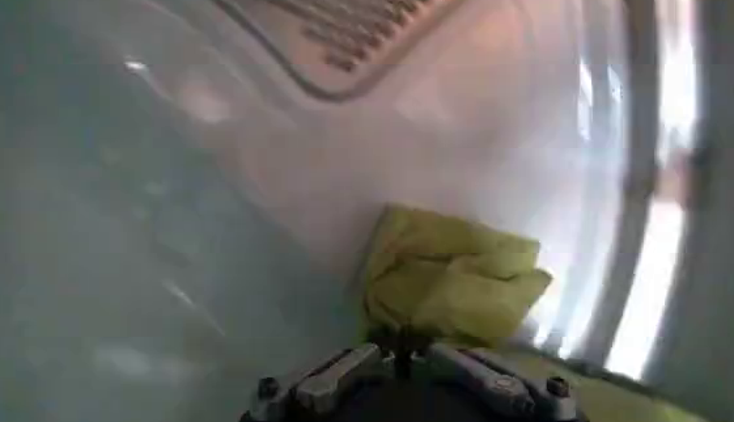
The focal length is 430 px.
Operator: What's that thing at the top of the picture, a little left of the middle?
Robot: It is a grille-like panel with rows of slots and a rounded dark edge.
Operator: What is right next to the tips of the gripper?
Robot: A crumpled yellow-green cloth
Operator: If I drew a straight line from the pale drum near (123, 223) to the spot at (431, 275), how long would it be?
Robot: about 131 millimetres
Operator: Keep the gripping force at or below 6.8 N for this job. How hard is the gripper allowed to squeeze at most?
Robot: The gripper may squeeze with at most 6.8 N of force.
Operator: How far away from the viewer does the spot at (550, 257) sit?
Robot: about 228 millimetres
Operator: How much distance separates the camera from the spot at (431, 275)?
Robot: about 188 millimetres
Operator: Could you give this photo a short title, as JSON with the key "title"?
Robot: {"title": "Gripper reaching for a yellow-green cloth"}
